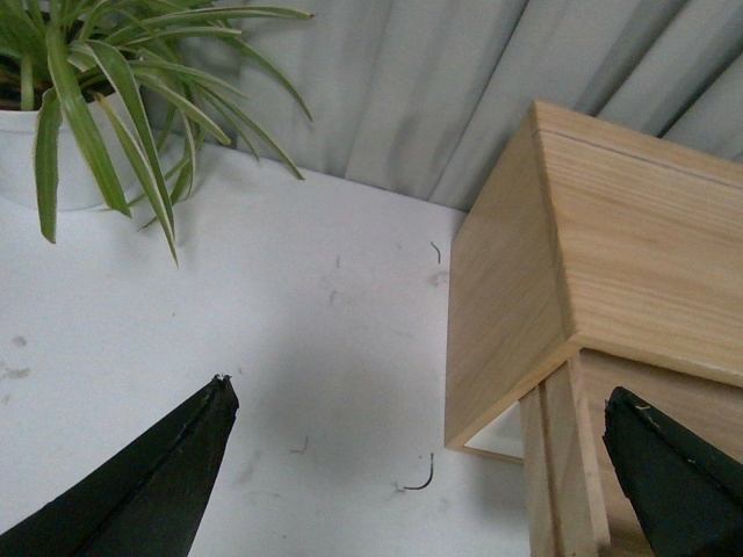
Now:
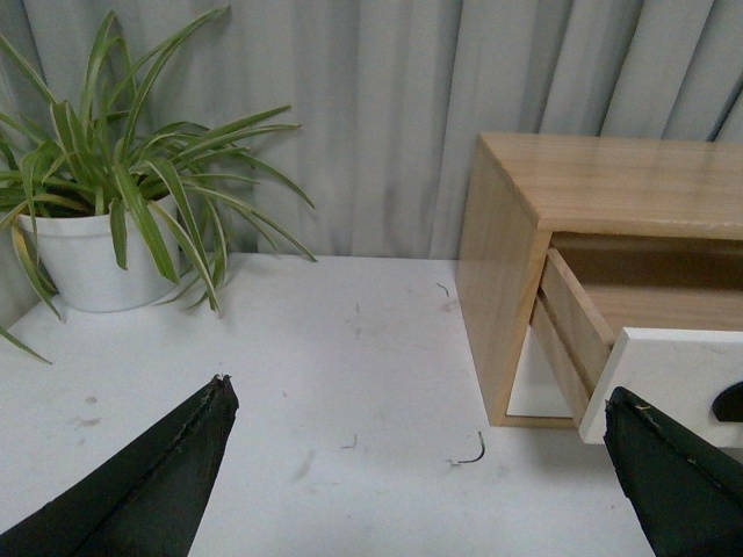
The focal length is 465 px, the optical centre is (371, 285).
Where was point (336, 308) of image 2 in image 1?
[314, 255]
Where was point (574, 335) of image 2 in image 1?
[563, 487]
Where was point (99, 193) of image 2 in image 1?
[26, 67]
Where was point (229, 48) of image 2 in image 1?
out of view
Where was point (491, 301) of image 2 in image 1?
[484, 332]
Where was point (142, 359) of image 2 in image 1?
[83, 290]
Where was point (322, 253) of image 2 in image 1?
[311, 167]
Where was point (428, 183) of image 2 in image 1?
[454, 127]
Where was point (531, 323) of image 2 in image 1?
[520, 402]
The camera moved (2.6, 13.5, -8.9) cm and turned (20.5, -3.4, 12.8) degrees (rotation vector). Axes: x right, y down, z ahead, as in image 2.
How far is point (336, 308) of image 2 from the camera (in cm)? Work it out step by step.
Match in image 1: (314, 255)
Lens distortion: small
Corrected for the turn = (314, 255) rotated by (-20.5, 3.4, -12.8) degrees = (354, 435)
Parallax in y = 435 - 308 = 127 px
Pixels from centre = 435 - 285 = 150 px
Depth = (focal length × move down - pixels from centre × move ahead) / parallax = (465 × 13.5 - 150 × (-8.9)) / 127 = (6277.5 - (-1335)) / 127 = 7612.5 / 127 = 59.9 cm
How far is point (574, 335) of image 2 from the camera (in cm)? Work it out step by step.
Match in image 1: (563, 487)
Lens distortion: small
Corrected for the turn = (563, 487) rotated by (-20.5, 3.4, -12.8) degrees = (725, 671)
Parallax in y = 671 - 335 = 336 px
Pixels from centre = 671 - 285 = 386 px
Depth = (focal length × move down - pixels from centre × move ahead) / parallax = (465 × 13.5 - 386 × (-8.9)) / 336 = (6277.5 - (-3435.4)) / 336 = 9712.9 / 336 = 28.9 cm
